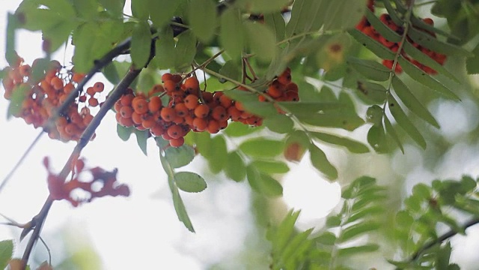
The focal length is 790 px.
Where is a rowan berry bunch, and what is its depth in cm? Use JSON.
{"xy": [189, 108], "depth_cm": 46.1}
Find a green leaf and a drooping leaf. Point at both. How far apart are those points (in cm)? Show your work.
Green leaf: pixel (177, 196), depth: about 49.4 cm
Drooping leaf: pixel (342, 142), depth: about 40.8 cm
Difference across the image: about 9.9 cm
Depth difference = 49.4 - 40.8 = 8.6 cm
Distance = sqrt(difference across the image^2 + depth difference^2) = sqrt(9.9^2 + 8.6^2) = 13.1 cm
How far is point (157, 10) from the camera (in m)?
0.409
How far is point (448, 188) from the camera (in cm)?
58.2
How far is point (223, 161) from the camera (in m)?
0.541
